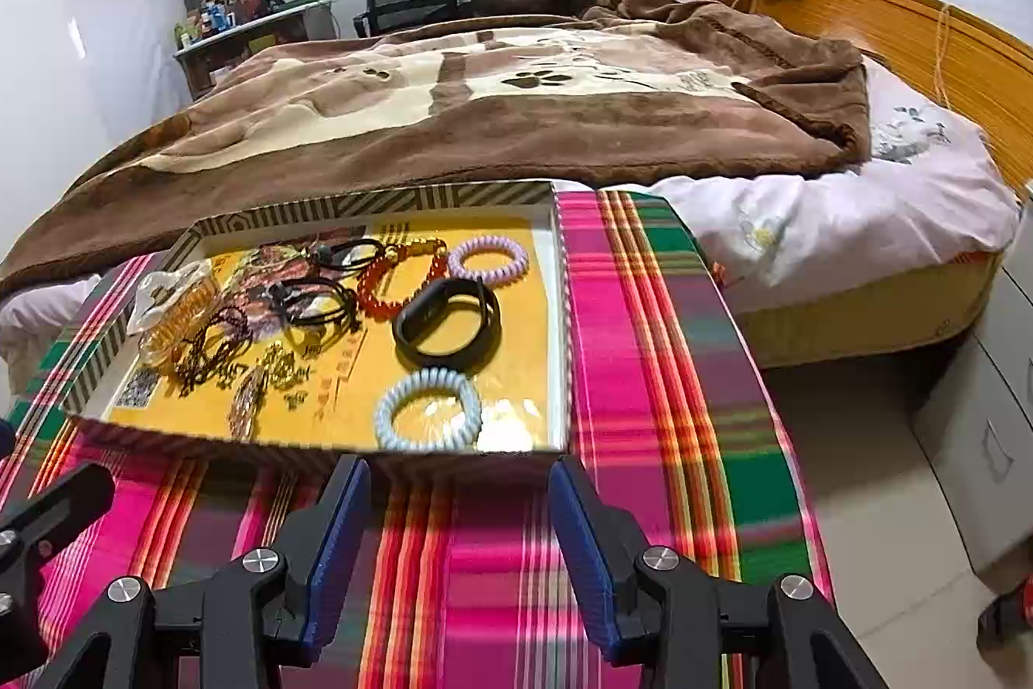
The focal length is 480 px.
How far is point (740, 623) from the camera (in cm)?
6.2
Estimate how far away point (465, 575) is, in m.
0.185
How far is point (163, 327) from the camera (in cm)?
29.5
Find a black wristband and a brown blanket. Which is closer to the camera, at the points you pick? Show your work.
Black wristband: pixel (422, 314), depth ≈ 27.9 cm
Brown blanket: pixel (603, 97), depth ≈ 70.1 cm
Comparison: 27.9 < 70.1
Closer: black wristband
